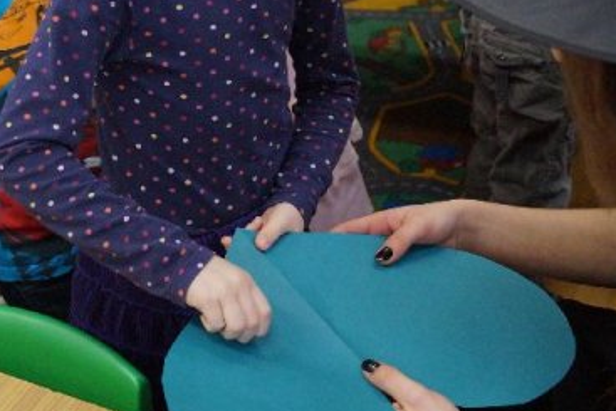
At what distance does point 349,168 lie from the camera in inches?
65.1

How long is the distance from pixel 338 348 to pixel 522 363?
17 cm

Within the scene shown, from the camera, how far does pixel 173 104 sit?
1046 millimetres

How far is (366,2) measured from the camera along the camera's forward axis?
356cm

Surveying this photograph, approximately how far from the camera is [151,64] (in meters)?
1.01

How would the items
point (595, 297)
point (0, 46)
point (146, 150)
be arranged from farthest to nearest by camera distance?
point (595, 297)
point (0, 46)
point (146, 150)

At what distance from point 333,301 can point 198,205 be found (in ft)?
0.88

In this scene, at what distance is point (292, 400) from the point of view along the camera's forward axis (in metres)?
0.84

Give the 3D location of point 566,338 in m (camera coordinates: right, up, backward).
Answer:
(0.25, -0.13, -0.93)

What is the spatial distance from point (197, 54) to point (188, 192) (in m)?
0.18

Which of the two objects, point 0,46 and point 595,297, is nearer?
point 0,46

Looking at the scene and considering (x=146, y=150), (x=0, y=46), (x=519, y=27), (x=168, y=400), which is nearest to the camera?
(x=519, y=27)

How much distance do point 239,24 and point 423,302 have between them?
0.37 meters

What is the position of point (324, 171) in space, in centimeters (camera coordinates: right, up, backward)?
(2, 4, -121)

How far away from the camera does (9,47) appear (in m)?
1.34

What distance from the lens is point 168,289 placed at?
0.89 metres

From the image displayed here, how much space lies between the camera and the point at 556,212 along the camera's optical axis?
124cm

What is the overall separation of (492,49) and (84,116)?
1.21 metres

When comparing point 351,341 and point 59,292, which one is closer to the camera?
point 351,341

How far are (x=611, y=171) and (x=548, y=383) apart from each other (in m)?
0.20

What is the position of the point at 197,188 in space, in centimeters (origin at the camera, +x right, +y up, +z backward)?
(-14, 2, -112)

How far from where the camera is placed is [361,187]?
1742 millimetres

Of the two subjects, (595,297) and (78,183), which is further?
(595,297)
